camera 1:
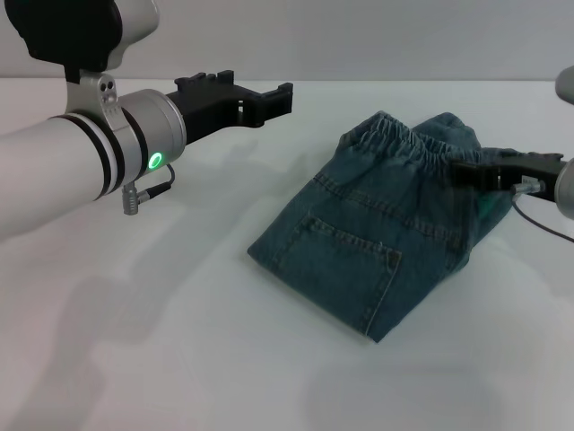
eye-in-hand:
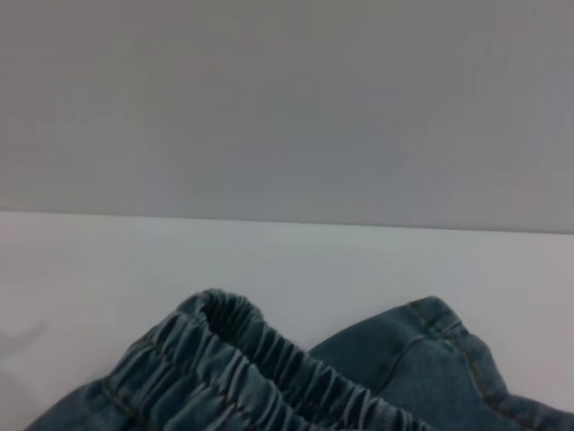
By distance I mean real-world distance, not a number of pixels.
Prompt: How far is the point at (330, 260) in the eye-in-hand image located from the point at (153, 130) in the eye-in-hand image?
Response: Approximately 0.152 m

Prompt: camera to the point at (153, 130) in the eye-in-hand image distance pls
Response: Approximately 0.378 m

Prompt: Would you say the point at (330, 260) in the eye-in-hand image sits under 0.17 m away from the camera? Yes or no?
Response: No

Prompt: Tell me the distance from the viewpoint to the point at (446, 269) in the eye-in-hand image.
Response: Approximately 0.353 m

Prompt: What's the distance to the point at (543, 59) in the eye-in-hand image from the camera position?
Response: Approximately 0.303 m

